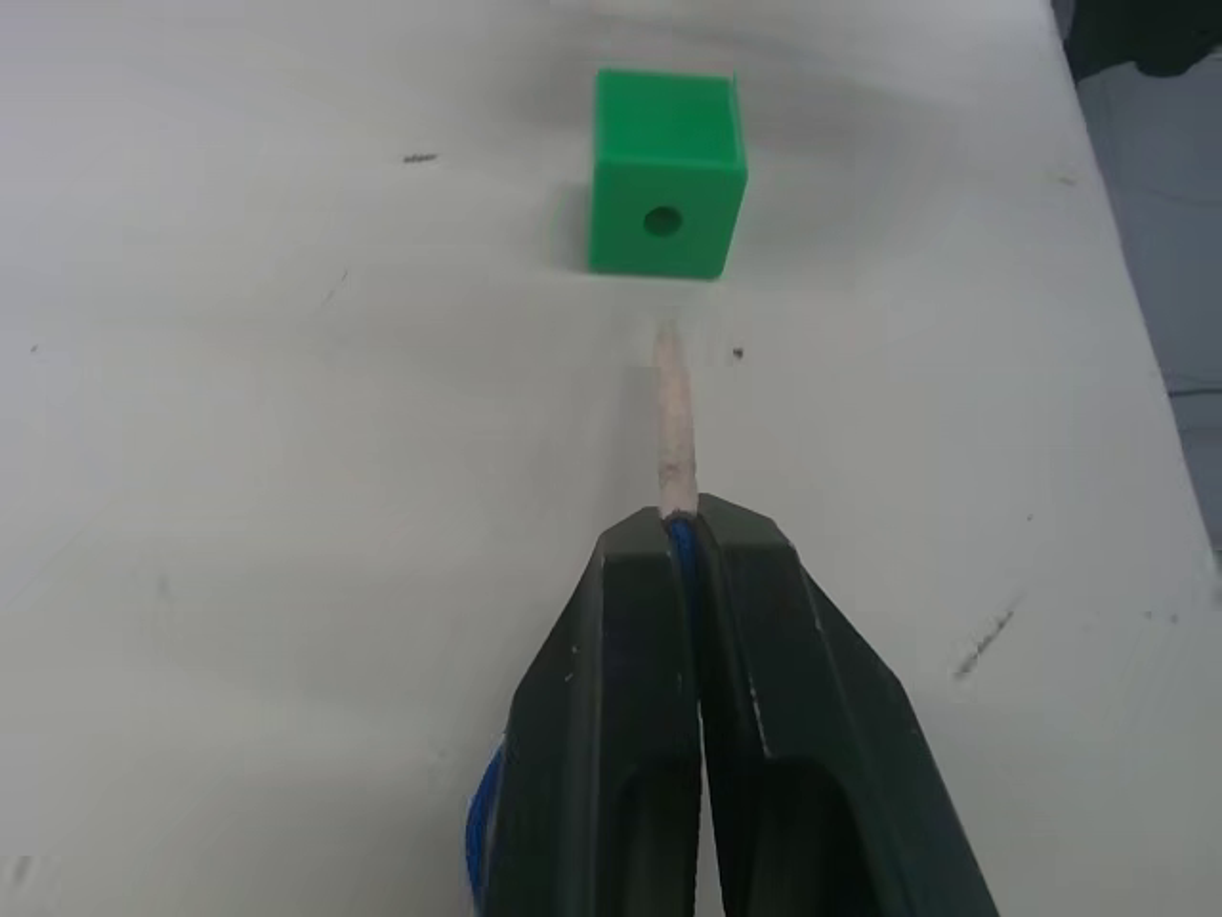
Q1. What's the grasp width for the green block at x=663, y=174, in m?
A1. 0.028 m

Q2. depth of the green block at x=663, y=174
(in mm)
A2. 136 mm

